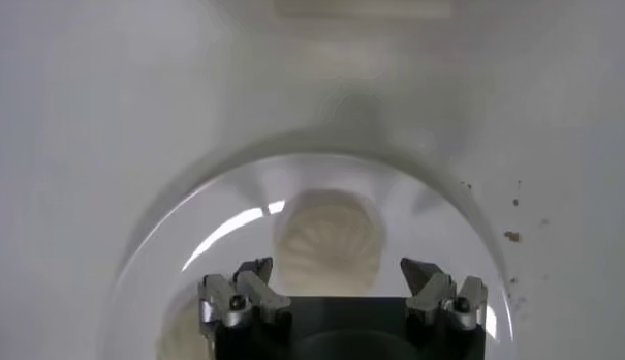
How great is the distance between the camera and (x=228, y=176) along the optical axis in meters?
0.25

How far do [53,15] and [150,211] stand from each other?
170 mm

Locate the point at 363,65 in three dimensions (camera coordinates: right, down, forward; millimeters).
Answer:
(42, -94, 283)

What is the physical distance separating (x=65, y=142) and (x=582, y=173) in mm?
429

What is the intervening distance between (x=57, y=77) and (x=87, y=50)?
31 millimetres

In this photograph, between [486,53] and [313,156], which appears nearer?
[313,156]

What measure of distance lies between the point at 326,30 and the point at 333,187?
0.13 m

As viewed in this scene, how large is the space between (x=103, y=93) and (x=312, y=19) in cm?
17.6

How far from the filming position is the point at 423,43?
0.29 metres

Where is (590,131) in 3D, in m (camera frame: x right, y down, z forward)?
(0.243, -0.042, 0.291)

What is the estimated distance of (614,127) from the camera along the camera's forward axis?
292mm

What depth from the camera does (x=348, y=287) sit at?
0.889 ft

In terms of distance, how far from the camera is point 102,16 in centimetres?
27.5

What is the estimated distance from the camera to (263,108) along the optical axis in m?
0.28

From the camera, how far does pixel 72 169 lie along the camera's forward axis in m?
0.27

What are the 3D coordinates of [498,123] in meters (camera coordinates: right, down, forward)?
(0.159, -0.048, 0.288)

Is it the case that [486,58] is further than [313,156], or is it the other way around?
[486,58]

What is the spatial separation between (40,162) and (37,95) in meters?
0.05

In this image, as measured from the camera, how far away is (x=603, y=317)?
0.29 meters

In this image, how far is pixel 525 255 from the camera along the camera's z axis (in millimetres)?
287
